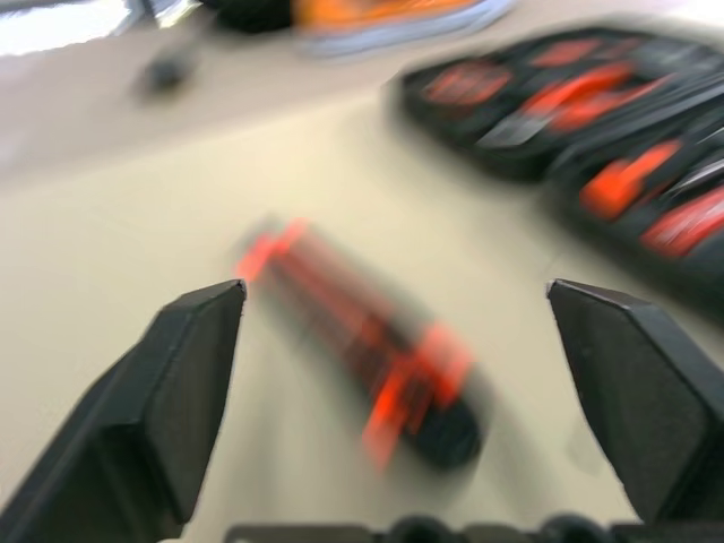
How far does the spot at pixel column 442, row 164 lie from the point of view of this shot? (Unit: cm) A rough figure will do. 25
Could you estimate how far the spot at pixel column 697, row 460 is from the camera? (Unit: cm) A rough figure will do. 6
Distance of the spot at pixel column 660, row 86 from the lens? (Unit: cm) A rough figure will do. 26
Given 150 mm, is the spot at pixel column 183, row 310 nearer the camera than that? Yes.
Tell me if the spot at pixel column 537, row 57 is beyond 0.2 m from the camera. Yes.
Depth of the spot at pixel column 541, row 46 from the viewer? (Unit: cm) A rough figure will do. 32
